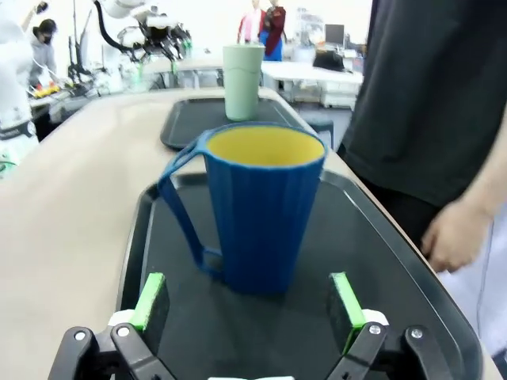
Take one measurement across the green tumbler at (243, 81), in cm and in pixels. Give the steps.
True span ≈ 7.4 cm
Edge pixels: (223, 81), (259, 81)
Span in the image = 259 − 223 = 36 px
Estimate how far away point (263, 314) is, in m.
0.207
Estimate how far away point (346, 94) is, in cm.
378.3
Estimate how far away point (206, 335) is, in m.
0.188
